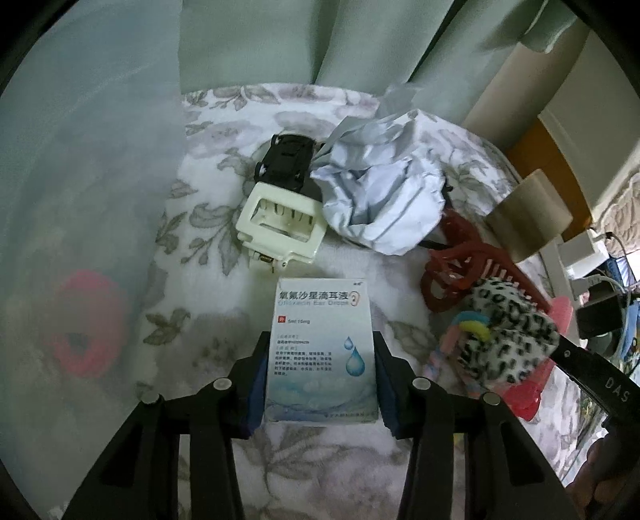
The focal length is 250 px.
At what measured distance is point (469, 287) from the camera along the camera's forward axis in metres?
0.130

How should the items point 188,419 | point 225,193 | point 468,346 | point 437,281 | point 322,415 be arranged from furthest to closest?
point 225,193 > point 437,281 > point 468,346 > point 322,415 > point 188,419

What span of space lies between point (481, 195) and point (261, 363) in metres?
0.278

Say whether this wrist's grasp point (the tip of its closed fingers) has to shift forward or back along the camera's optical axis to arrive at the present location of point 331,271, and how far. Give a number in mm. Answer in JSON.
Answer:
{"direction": "forward", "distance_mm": 27}

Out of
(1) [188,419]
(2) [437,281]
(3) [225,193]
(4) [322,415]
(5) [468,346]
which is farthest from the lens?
(3) [225,193]

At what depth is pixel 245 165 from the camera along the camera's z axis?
7.24 inches

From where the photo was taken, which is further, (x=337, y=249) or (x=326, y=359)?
(x=337, y=249)

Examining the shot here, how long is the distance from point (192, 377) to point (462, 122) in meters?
0.461

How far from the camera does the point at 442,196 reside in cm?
20.3

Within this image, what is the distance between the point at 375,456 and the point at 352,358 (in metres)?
0.077

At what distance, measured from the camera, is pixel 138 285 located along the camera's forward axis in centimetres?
12.6

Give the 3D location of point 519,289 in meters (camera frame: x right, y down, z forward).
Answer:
(0.123, 0.009, 0.112)

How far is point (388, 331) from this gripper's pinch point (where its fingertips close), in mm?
47

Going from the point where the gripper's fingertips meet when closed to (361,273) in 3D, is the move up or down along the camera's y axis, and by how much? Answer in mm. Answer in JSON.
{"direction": "up", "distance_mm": 35}

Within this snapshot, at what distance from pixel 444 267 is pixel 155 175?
0.204 metres

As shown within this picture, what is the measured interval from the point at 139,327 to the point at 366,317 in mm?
136

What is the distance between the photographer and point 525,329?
95 mm

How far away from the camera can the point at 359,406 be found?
0.089 metres

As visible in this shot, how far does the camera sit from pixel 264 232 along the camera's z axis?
5.39 inches

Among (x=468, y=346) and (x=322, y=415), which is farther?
(x=468, y=346)

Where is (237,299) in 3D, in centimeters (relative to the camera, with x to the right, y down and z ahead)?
(-4.8, 1.4, 14.1)

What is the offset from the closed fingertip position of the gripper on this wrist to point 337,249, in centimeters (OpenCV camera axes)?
(1.3, -5.2, 3.4)

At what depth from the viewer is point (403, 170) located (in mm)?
122

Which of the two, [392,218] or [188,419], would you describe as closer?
[188,419]

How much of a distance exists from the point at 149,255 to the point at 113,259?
0.131ft

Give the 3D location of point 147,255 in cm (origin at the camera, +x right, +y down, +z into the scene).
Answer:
(-11.5, -1.3, 13.6)

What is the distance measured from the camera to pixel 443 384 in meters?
0.138
